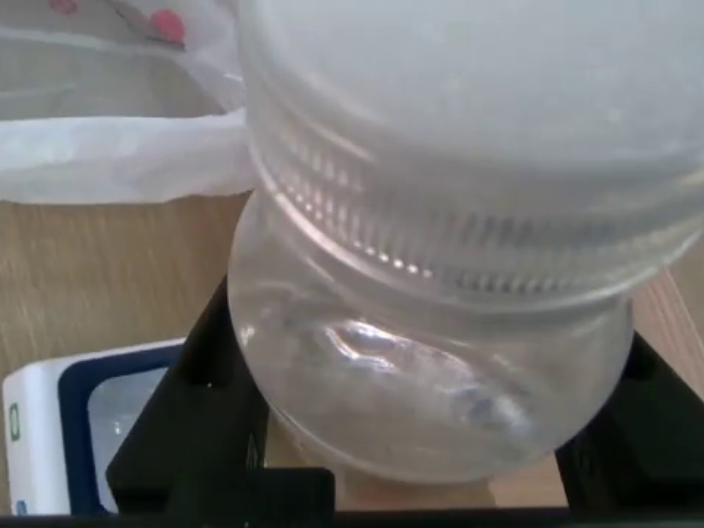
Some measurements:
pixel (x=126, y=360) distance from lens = 239 mm
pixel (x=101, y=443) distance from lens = 210 mm
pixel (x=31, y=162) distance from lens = 262 mm
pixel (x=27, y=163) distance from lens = 262 mm
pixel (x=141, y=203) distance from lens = 323 mm
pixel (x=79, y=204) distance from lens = 303 mm
